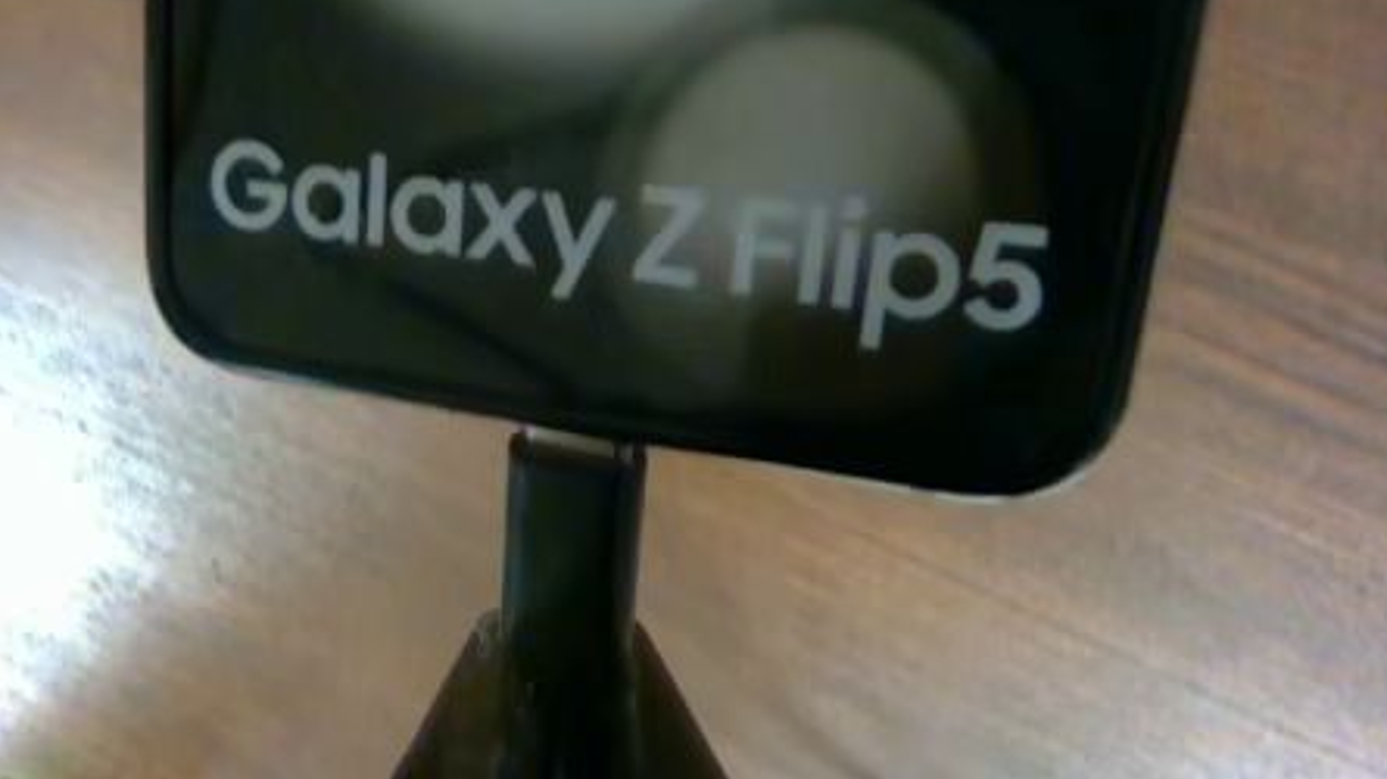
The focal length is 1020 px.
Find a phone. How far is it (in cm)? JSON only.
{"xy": [671, 29], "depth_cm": 6.5}
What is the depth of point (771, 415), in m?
0.067
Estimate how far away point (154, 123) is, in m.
0.075
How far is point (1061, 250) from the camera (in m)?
0.061
